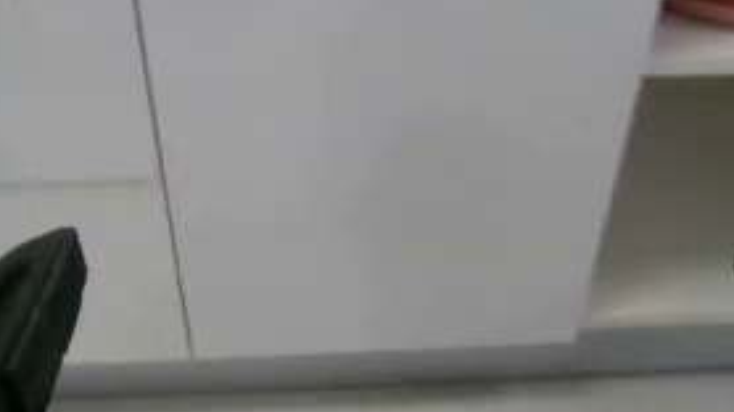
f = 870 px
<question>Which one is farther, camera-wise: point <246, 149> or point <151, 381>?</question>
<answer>point <151, 381></answer>
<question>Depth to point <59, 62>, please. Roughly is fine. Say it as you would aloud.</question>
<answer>six hundred seventy-two millimetres</answer>
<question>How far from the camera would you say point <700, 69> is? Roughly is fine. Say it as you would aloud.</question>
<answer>seven hundred fifty-four millimetres</answer>
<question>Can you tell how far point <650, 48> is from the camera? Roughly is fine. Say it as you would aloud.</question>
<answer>seven hundred sixty-two millimetres</answer>
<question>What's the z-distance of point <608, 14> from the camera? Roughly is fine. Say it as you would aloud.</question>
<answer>six hundred ninety-five millimetres</answer>
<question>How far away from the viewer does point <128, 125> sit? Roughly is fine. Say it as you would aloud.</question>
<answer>seven hundred four millimetres</answer>
